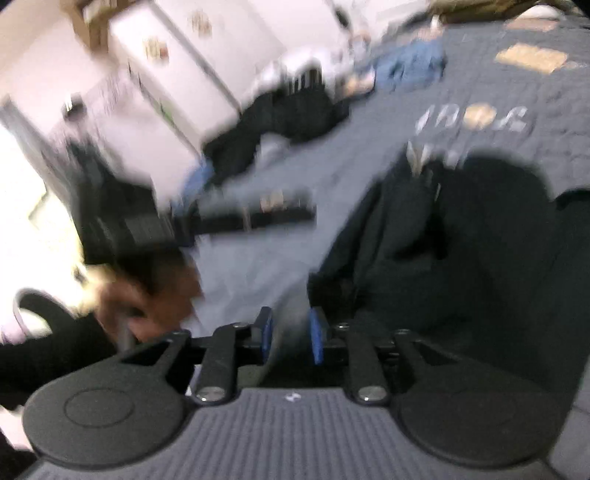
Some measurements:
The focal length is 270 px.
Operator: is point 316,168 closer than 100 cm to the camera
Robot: Yes.
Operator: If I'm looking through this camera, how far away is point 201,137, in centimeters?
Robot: Approximately 206.5 cm.
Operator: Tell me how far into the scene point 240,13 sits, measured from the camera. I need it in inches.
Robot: Approximately 70.7 in.
